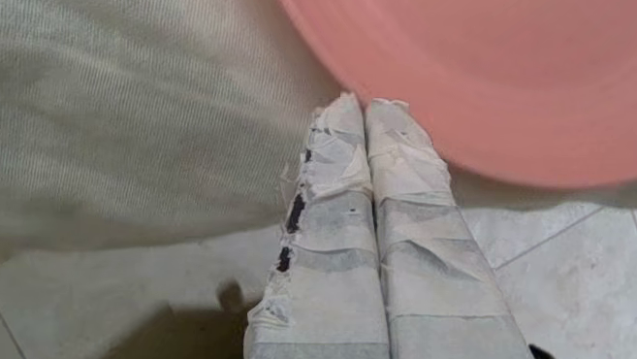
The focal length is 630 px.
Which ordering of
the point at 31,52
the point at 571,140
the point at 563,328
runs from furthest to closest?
the point at 563,328 > the point at 571,140 > the point at 31,52

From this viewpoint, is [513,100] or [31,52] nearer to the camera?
[31,52]

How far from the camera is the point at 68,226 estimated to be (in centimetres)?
20.6

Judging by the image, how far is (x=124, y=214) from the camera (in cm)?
20.4

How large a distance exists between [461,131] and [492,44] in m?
0.039

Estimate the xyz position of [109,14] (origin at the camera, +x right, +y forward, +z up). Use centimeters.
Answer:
(-5.5, 16.2, 4.3)

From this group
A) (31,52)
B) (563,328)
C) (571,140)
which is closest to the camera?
(31,52)

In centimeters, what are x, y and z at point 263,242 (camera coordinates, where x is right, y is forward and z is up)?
(-6.0, 69.2, -6.8)

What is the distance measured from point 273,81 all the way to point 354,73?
0.98 inches

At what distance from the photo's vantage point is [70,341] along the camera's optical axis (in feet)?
2.083

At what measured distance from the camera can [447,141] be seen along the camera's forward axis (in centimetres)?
16.7

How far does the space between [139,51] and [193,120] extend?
0.024m

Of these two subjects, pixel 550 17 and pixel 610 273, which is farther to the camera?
pixel 610 273

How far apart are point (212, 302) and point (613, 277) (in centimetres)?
51.2

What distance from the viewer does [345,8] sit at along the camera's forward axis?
175 millimetres

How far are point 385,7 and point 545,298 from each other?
0.697 m

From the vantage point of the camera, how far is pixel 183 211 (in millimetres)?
203

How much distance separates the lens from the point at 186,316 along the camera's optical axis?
2.193 feet

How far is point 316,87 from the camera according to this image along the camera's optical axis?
17.7cm

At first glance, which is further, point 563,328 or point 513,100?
point 563,328

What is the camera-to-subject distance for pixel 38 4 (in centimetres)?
15.7

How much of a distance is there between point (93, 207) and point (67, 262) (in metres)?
0.469

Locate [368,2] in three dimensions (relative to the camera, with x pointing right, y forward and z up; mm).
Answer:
(14, 180, 51)
